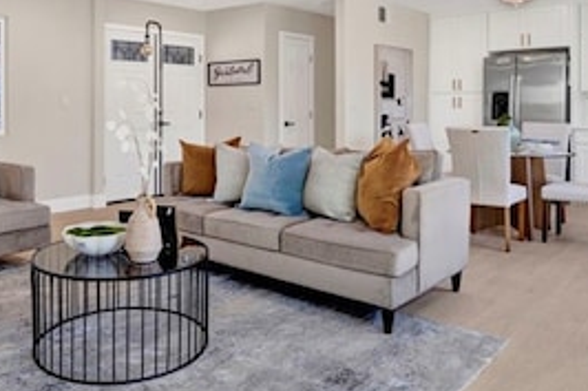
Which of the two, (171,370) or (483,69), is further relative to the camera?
(483,69)

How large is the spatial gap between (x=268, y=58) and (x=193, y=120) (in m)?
1.28

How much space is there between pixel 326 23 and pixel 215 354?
5.92 meters

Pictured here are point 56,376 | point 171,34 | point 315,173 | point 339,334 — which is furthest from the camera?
point 171,34

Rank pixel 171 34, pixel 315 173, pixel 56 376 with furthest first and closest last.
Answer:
pixel 171 34 → pixel 315 173 → pixel 56 376

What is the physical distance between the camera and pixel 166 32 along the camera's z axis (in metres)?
6.67

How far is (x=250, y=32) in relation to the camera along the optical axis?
22.3 feet

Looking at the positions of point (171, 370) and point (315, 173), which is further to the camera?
point (315, 173)

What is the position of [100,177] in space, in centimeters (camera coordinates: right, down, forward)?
(-219, -21, 622)

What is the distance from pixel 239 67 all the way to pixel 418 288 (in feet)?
14.9

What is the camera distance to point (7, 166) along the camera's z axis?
4162 mm

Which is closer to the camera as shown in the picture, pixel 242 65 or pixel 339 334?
pixel 339 334

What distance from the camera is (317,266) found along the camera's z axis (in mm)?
3217

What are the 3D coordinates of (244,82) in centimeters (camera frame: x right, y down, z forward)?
(-65, -143, 696)

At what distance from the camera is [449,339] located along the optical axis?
3012 millimetres

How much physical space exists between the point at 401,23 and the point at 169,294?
5.25 metres

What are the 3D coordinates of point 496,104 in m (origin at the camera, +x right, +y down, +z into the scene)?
(2.51, -1.20, 7.45)

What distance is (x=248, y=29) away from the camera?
269 inches

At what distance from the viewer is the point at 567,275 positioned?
416 centimetres

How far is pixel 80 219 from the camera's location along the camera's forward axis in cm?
566

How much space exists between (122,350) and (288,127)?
474 cm

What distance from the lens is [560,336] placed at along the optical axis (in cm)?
311

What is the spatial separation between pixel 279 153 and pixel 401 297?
135 cm
